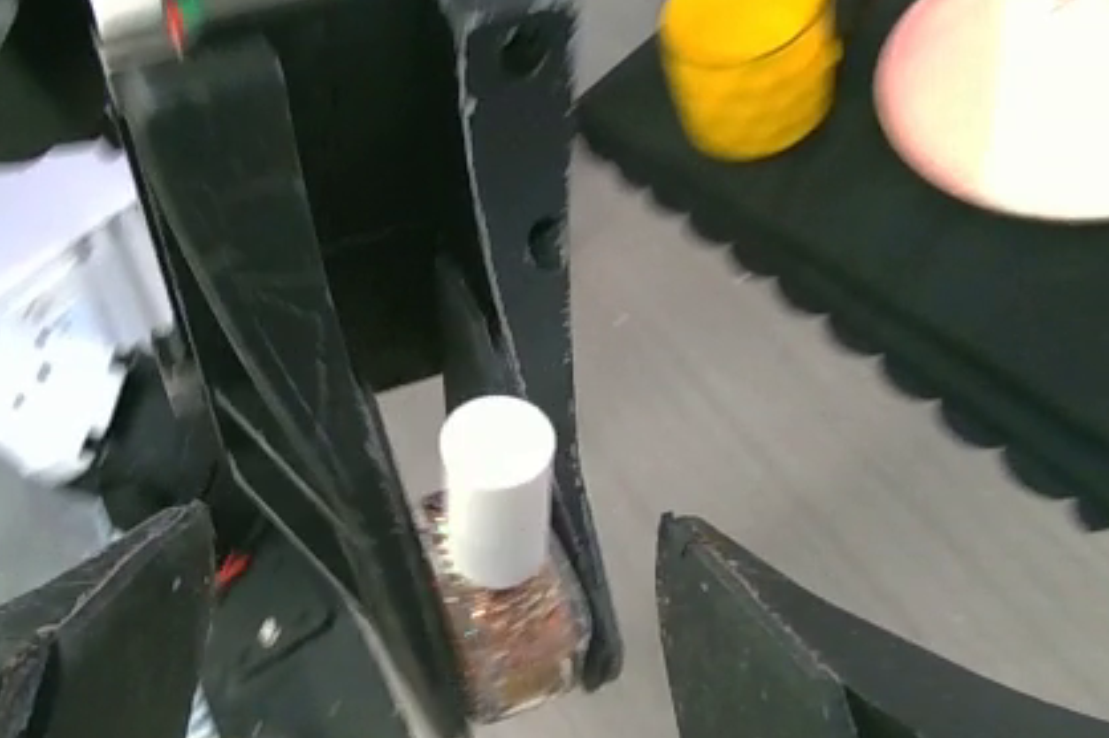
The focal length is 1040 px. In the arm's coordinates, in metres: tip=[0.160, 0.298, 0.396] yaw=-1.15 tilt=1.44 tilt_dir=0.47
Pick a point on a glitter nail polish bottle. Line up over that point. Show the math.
Glitter nail polish bottle: at (510, 590)
Where the gripper would land: (457, 563)
Offset right in the picture ≈ 0.005 m
Offset up in the picture ≈ -0.001 m
Picture right, in the arm's axes = (cos(yaw), sin(yaw)) = (cos(-1.15), sin(-1.15)) = (0.408, -0.913)
Picture up, in the arm's axes = (-sin(yaw), cos(yaw)) = (0.913, 0.408)
Move = offset right * picture right + offset up * picture up = 0.005 * (0.408, -0.913) + (-0.001) * (0.913, 0.408) = (0.001, -0.005) m
Target = tip + move = (0.160, 0.298) + (0.001, -0.005) = (0.161, 0.293) m
Distance to move = sqrt(0.001^2 + (-0.005)^2) = 0.005 m
Lined up before moving (within 0.02 m)? 0.005 < 0.02, so yes
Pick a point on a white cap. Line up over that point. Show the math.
White cap: at (500, 439)
Where the gripper would land: (457, 563)
Offset right in the picture ≈ 0.013 m
Offset up in the picture ≈ 0.010 m
Picture right, in the arm's axes = (cos(yaw), sin(yaw)) = (cos(-1.15), sin(-1.15)) = (0.408, -0.913)
Picture up, in the arm's axes = (-sin(yaw), cos(yaw)) = (0.913, 0.408)
Move = offset right * picture right + offset up * picture up = 0.013 * (0.408, -0.913) + 0.010 * (0.913, 0.408) = (0.014, -0.008) m
Target = tip + move = (0.160, 0.298) + (0.014, -0.008) = (0.174, 0.290) m
Distance to move = sqrt(0.014^2 + (-0.008)^2) = 0.016 m
Lined up before moving (within 0.02 m)? 0.016 < 0.02, so yes
